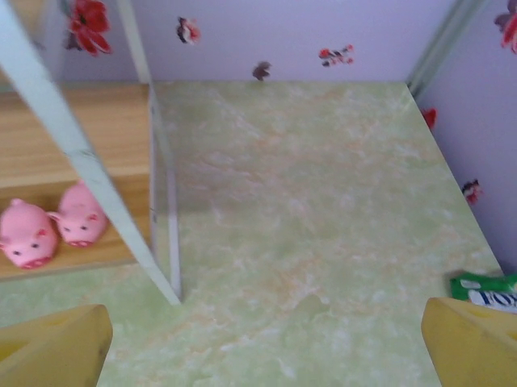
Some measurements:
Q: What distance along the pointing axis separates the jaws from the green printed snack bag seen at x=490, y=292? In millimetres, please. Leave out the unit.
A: 244
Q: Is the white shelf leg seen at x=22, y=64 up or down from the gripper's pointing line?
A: up
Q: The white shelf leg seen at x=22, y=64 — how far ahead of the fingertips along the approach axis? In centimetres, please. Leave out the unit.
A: 3.1
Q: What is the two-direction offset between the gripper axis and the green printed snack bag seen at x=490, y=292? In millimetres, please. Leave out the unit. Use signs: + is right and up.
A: 296, -212
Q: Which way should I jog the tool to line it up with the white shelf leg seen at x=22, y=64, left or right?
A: left
